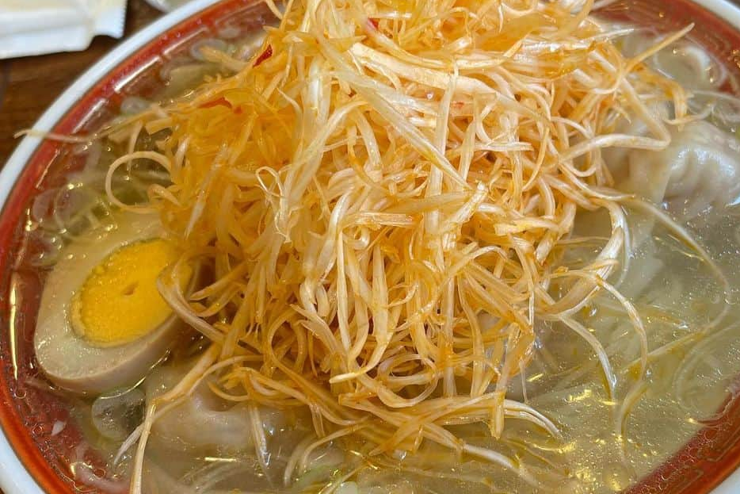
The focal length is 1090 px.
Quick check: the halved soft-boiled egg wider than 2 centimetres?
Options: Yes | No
Yes
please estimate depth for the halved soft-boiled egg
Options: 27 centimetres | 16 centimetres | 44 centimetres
27 centimetres
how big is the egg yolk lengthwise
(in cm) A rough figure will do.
3 centimetres
